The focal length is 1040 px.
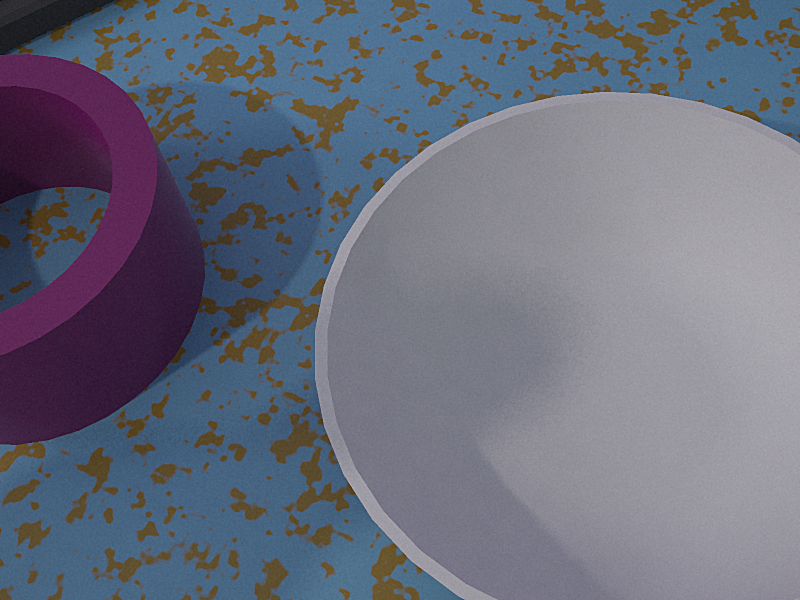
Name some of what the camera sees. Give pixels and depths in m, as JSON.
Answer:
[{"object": "bowl", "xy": [578, 354], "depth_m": 0.281}]

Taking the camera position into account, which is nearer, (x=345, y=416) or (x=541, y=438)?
(x=345, y=416)

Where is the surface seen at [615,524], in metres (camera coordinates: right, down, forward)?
(0.053, 0.056, 0.257)

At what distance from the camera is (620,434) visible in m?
0.27

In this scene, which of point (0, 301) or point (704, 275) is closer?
point (704, 275)

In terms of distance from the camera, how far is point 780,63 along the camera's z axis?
1.077ft

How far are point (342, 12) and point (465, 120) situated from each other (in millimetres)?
65

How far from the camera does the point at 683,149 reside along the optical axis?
279mm

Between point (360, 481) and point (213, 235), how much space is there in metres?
0.12

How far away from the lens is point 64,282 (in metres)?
0.26

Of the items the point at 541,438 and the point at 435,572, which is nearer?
the point at 435,572

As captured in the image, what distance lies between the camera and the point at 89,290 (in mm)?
254

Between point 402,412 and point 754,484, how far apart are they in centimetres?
8.9

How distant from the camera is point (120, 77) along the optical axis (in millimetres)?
353

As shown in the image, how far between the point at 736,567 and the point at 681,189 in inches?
4.04

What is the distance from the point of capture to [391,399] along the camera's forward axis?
264 millimetres

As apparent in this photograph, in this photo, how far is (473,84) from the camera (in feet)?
1.10

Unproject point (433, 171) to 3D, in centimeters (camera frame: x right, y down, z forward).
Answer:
(0.9, -3.4, 27.5)
